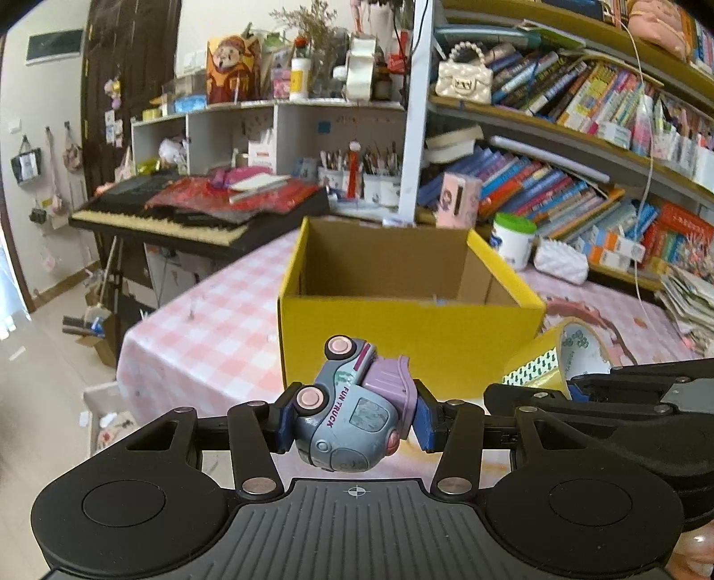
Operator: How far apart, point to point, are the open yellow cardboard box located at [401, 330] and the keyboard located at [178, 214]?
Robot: 65.7 centimeters
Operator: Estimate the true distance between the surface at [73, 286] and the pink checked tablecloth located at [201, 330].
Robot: 240.4 centimeters
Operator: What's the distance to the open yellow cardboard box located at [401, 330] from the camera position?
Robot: 27.6 centimeters
